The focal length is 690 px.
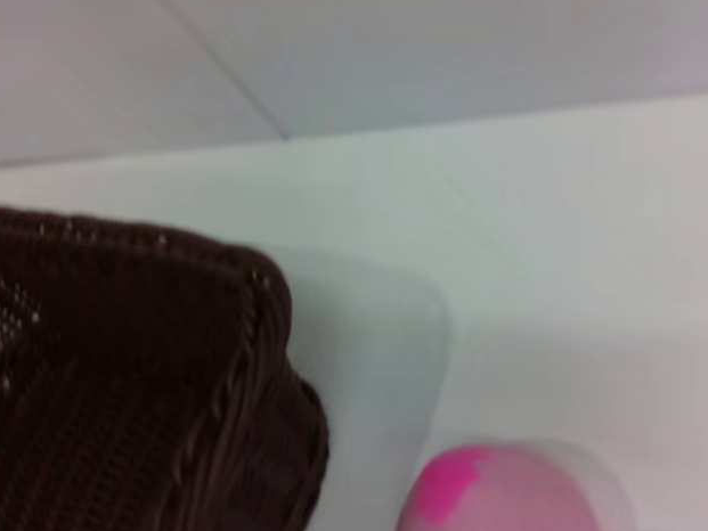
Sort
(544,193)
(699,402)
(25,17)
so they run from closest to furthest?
(699,402) → (544,193) → (25,17)

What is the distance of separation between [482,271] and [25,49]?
311 mm

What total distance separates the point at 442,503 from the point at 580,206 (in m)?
0.143

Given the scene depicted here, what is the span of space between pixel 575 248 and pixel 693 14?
0.327 ft

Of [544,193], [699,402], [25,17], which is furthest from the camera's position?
[25,17]

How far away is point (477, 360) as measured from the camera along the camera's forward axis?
28.8cm

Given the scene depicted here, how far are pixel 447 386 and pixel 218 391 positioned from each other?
0.360ft

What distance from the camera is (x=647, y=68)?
0.295 meters

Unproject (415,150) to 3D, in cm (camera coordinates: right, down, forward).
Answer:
(3.3, -6.1, 36.7)

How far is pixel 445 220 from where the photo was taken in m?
0.334

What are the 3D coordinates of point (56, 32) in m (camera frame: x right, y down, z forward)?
(-0.169, -0.133, 0.398)

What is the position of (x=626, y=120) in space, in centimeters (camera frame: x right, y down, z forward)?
(12.2, -6.5, 31.0)

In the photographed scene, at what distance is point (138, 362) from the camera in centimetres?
37.2

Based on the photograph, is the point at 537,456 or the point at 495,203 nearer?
the point at 537,456

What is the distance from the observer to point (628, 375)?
254mm

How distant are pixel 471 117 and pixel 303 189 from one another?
10.4 cm

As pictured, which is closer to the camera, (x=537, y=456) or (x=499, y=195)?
(x=537, y=456)

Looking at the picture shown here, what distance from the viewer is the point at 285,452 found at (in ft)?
0.850

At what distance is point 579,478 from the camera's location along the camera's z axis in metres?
0.245

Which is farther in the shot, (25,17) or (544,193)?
(25,17)

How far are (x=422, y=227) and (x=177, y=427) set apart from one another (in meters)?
0.155

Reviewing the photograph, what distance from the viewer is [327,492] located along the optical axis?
293mm

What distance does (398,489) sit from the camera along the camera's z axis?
10.91 inches
